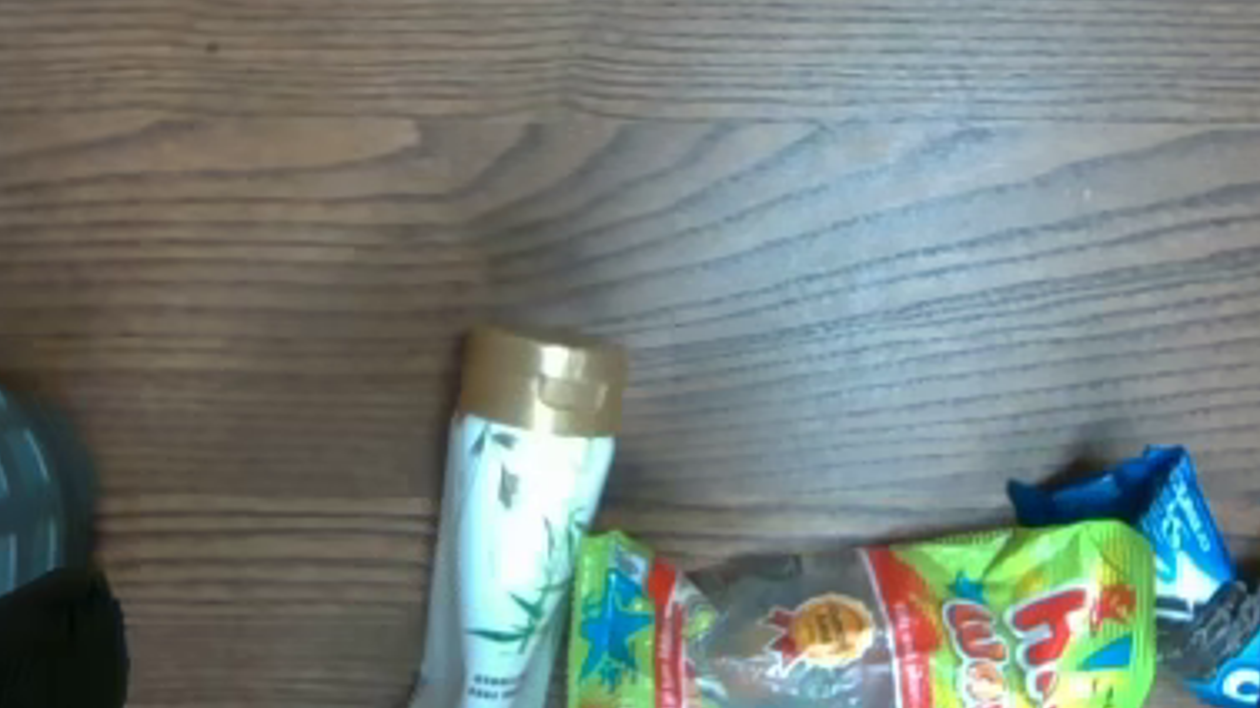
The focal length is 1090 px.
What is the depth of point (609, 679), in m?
0.32
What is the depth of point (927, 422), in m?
0.35
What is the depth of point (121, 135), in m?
0.35
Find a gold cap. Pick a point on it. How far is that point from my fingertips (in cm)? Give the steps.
Where the fingertips would meet: at (670, 630), depth ≈ 9.5 cm
Gold cap: at (546, 379), depth ≈ 30.3 cm
Forward = object depth - fingertip depth = 30.3 - 9.5 = 20.8 cm
Right of the fingertips ≈ -3.7 cm
Down from the fingertips ≈ 0.3 cm
Straight-line distance = sqrt(forward^2 + right^2 + down^2) = sqrt(20.8^2 + (-3.7)^2 + 0.3^2) = 21.1 cm
